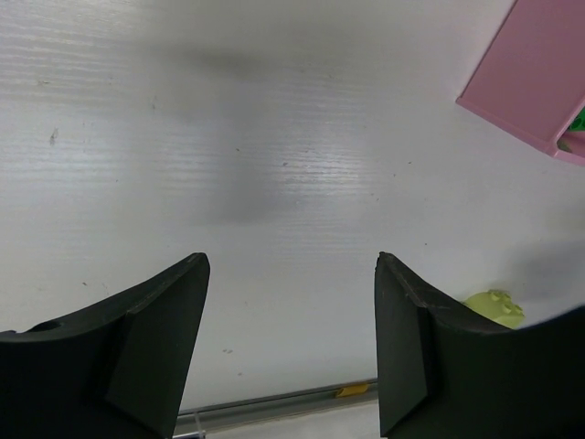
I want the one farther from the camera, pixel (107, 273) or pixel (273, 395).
Pixel (273, 395) is further.
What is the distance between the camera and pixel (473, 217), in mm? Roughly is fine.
290 millimeters or so.
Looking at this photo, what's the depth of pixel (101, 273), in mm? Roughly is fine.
Somewhere near 224 millimeters.
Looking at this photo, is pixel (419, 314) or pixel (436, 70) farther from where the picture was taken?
Pixel (436, 70) sits farther back.
